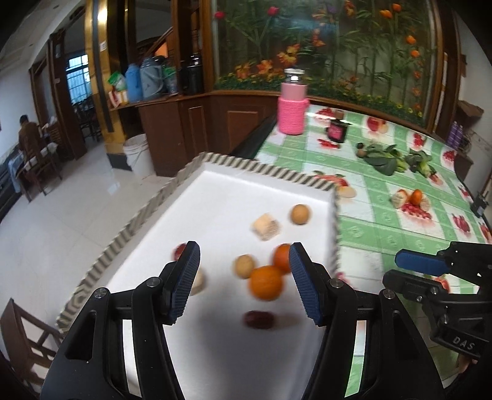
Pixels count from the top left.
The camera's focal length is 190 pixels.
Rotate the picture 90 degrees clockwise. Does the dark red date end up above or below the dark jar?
above
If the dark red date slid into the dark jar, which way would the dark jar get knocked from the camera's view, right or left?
right
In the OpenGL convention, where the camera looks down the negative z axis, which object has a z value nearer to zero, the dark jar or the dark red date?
the dark red date
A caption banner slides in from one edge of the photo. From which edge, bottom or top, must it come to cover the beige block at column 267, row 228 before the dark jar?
bottom
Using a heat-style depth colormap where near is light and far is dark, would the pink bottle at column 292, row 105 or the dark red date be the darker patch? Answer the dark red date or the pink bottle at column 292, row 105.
the pink bottle
